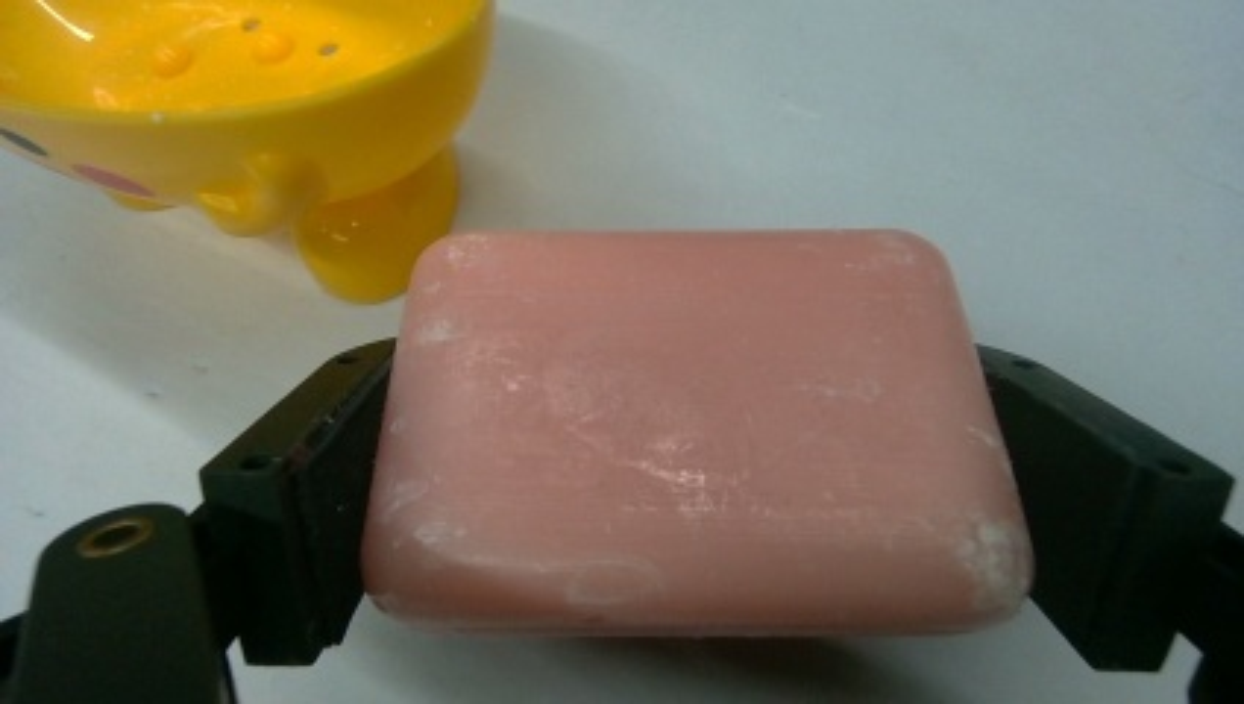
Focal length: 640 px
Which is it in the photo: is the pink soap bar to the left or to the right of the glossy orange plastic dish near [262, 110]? right
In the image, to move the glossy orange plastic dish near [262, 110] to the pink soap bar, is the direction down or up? down
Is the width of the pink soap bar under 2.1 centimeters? No
